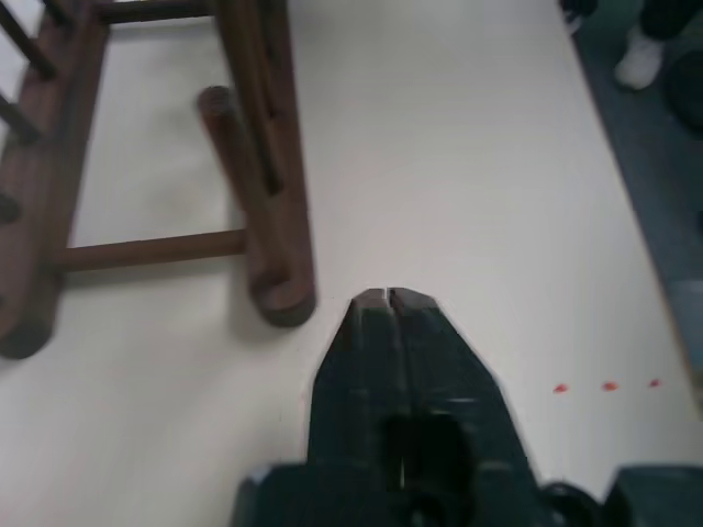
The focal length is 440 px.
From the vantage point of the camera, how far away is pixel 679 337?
0.16 meters

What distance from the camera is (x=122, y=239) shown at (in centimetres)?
17.5

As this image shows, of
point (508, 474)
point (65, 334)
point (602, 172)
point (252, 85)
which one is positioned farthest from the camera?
point (602, 172)

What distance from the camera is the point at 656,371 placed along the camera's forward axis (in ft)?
0.50

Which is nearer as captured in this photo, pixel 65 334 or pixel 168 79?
pixel 65 334

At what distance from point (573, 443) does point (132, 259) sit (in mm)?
169

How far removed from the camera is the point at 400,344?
0.07 metres

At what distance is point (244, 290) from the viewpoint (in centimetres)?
16.6

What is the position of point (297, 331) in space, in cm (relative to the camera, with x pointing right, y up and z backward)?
(-2.0, -2.4, -15.9)

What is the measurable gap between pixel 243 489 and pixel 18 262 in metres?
0.15

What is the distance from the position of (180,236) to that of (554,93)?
18.8cm

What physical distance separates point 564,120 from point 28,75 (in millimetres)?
247

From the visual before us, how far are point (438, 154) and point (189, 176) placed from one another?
0.11 m

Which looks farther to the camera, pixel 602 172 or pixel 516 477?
pixel 602 172

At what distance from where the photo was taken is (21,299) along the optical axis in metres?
0.15

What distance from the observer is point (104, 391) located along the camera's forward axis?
149 mm

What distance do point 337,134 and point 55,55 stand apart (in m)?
0.14

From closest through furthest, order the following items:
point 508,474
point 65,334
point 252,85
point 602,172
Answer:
point 508,474
point 252,85
point 65,334
point 602,172

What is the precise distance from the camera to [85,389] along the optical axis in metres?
0.15

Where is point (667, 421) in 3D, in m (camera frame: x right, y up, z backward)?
(0.106, -0.052, -0.145)

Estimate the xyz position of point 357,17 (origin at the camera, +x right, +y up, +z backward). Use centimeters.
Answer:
(0.3, 13.8, -23.8)

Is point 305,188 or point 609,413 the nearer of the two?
point 609,413

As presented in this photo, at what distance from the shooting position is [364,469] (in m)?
0.05
